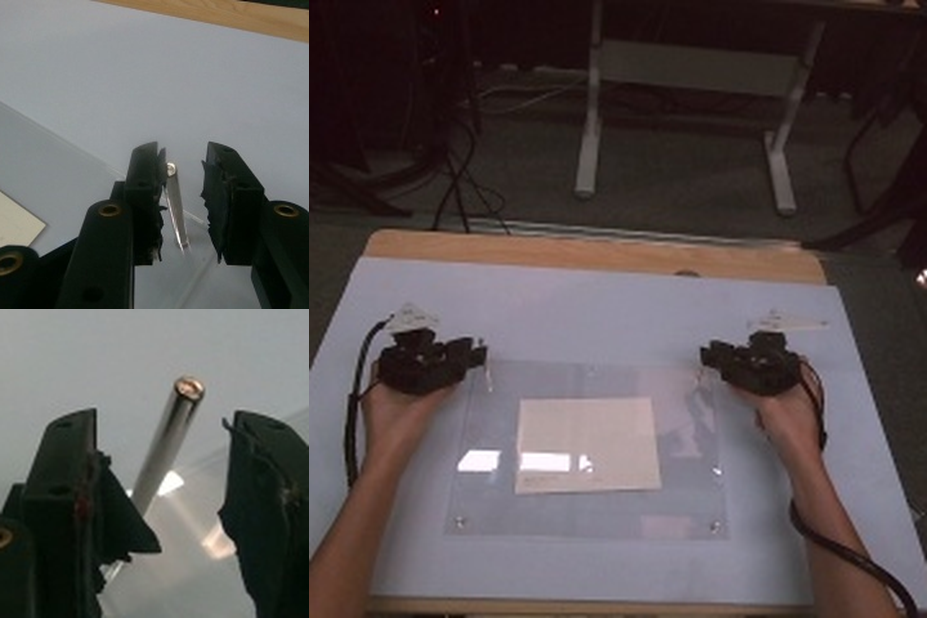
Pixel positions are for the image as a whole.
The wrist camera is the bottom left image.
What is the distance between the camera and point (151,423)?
18.7 cm
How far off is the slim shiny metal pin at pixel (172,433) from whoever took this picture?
9.7 cm
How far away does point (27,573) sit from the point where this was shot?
6.4 cm
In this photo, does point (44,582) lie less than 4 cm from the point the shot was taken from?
no
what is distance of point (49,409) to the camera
17.8 cm
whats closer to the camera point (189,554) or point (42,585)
point (42,585)
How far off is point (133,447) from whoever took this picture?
17.9 cm
